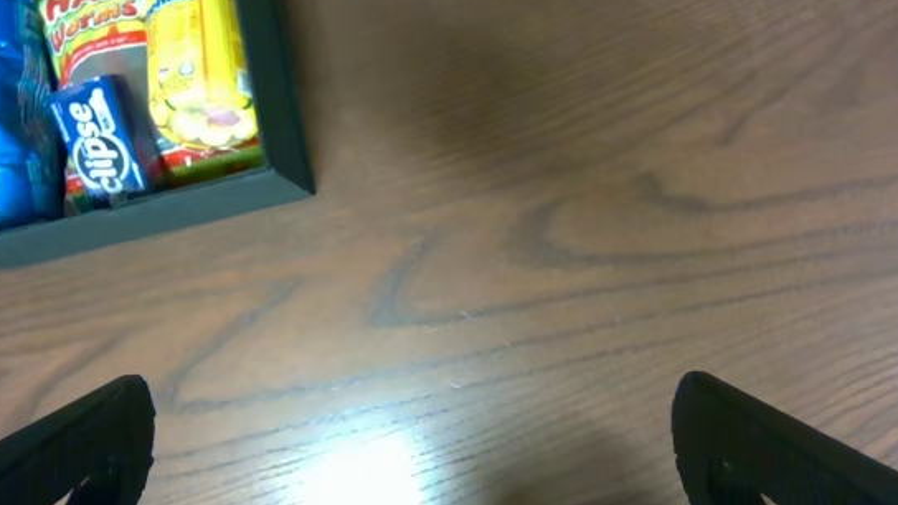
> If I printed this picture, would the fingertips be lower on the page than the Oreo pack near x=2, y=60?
Yes.
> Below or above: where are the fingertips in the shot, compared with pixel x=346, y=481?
In the shot, the fingertips are above pixel x=346, y=481.
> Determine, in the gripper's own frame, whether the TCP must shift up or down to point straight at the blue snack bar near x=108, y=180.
It's down.
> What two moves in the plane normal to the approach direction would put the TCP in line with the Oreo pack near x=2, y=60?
That's 23.9 centimeters left and 2.7 centimeters up.
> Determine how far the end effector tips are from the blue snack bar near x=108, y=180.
It measures 25.9 centimeters.
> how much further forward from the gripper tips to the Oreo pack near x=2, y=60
About 24.9 centimeters.
